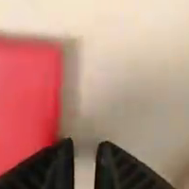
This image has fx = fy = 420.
Query: How far would I have to move to get from the surface at (102, 76) to the bare tray floor located at (188, 21) in a straight line?
Result: 2.7 cm
Query: Next, the distance between the surface at (115, 161) and the surface at (97, 0).
Result: 4.3 cm
Query: depth from camera for the bare tray floor located at (188, 21)
Result: 11.2 cm
Query: I want to know how far the surface at (112, 39) is from the camera.
Result: 11.4 cm
Query: Where along the depth axis is the surface at (102, 76), counting from the camera?
Result: 11.8 cm
Query: Find the distance between the surface at (145, 183) and the camera.
Result: 10.5 cm
Query: I want to know how far the surface at (109, 145) is from the surface at (145, 183).
Result: 1.9 cm
